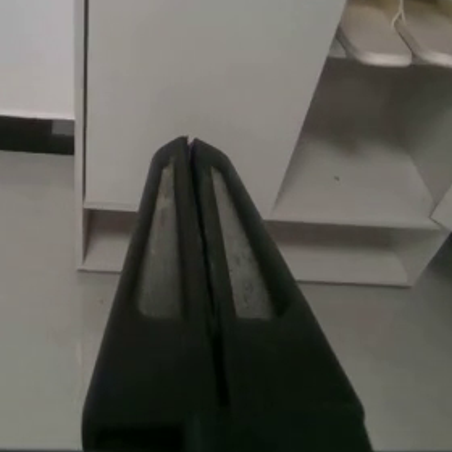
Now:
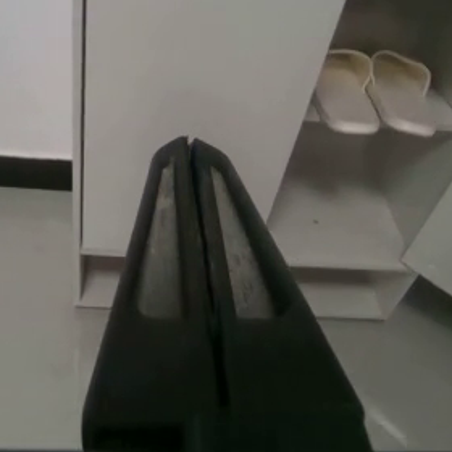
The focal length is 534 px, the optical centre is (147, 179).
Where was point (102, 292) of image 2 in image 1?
[107, 257]
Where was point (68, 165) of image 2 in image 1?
[71, 127]
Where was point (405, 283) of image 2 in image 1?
[434, 245]
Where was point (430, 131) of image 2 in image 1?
out of view
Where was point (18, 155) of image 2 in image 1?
[17, 115]
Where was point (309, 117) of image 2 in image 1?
[332, 56]
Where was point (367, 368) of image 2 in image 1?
[393, 337]
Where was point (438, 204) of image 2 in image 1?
out of view
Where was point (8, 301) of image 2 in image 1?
[6, 265]
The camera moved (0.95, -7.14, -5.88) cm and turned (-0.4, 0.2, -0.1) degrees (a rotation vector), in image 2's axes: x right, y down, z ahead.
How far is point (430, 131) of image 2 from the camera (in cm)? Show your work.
Match in image 1: out of view, so can't triangulate
Estimated depth ~ 64.3 cm
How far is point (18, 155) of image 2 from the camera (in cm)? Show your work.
Match in image 1: (17, 115)
Lens distortion: small
With the camera's turn undone = (17, 115) rotated by (0.4, -0.2, 0.1) degrees = (15, 111)
Shift in y = 111 - 155 = -44 px
Pixels from centre = 111 - 179 = -68 px
Depth = (focal length * move down - pixels from centre * move ahead) / shift = (534 * (-7.14) - (-68) * (-5.88)) / (-44) = (-3812.76 - 399.84) / (-44) = -4212.6 / (-44) = 95.7 cm
